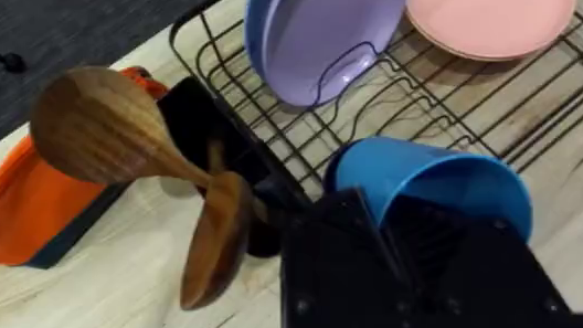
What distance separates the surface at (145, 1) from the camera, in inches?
Roughly 63.3 inches from the viewpoint.
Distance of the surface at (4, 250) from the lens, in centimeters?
I'd say 35.4 centimeters.
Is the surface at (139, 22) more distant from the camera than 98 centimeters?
Yes.
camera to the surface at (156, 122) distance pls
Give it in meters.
It's roughly 0.258 meters from the lens.
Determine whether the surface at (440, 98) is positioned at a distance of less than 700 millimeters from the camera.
Yes.
